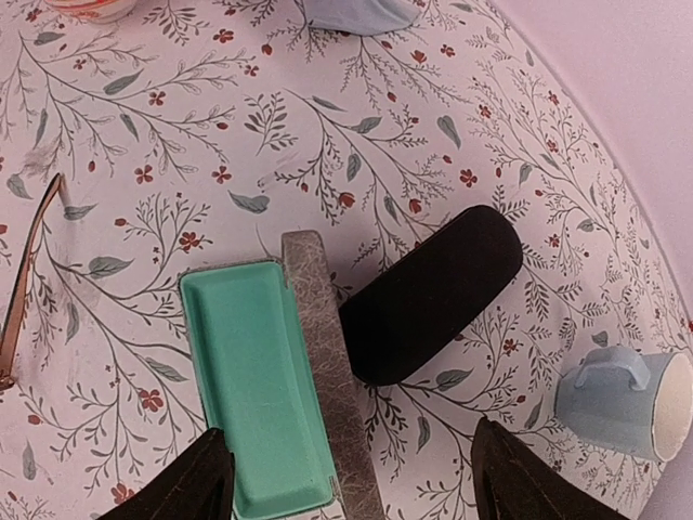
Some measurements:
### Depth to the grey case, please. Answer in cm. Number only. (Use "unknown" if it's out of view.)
14.8

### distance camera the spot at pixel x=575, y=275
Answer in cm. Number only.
31.0

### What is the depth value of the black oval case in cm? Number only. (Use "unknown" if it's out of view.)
22.2

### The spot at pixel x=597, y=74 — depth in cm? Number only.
34.5

